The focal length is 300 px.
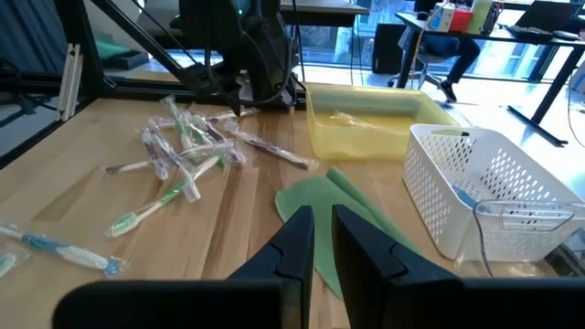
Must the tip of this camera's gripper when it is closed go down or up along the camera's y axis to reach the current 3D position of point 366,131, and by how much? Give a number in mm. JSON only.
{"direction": "up", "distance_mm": 70}

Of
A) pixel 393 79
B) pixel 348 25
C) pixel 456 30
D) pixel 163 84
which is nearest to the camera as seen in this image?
pixel 163 84

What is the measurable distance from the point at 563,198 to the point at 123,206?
524mm

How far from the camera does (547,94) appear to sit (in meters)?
2.67

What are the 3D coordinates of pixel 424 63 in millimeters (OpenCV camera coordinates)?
(1290, -1026, 3009)

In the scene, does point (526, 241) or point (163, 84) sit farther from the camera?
point (163, 84)

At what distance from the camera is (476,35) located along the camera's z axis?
2000 millimetres

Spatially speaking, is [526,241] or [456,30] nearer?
[526,241]

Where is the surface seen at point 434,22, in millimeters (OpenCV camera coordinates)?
(940, -976, 2025)

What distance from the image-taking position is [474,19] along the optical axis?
1.99m

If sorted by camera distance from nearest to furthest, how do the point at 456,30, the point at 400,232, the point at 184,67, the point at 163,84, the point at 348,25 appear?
the point at 400,232 < the point at 184,67 < the point at 163,84 < the point at 348,25 < the point at 456,30

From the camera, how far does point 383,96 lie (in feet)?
2.07

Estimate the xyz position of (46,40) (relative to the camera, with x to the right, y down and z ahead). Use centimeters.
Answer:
(-206.2, -100.6, 239.1)

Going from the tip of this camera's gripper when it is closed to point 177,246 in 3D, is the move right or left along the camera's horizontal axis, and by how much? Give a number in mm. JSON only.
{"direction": "left", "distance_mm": 146}

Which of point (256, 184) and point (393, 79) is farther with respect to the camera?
point (393, 79)

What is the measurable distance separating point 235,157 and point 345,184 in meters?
0.17

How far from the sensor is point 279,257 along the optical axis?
0.07 meters

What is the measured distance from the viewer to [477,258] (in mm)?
338

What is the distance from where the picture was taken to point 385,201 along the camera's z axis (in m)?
0.42

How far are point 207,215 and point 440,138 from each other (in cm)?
35.9

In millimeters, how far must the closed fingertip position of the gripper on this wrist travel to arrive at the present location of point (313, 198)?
296

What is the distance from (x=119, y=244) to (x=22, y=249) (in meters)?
0.09

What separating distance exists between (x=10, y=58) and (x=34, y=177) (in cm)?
252.0

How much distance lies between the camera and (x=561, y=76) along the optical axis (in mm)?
2547

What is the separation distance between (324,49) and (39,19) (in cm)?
265.4

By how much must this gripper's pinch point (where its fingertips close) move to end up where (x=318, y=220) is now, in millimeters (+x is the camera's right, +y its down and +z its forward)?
(15, 53, 265)

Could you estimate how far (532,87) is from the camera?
11.829 feet
